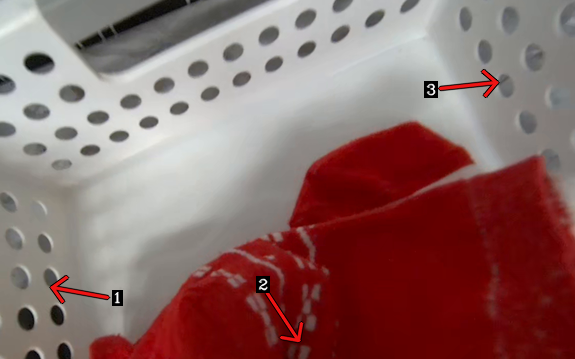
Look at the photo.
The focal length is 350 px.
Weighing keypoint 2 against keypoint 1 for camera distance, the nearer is keypoint 2.
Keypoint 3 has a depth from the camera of 5.7 in.
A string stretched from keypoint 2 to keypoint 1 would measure 4.3 in.
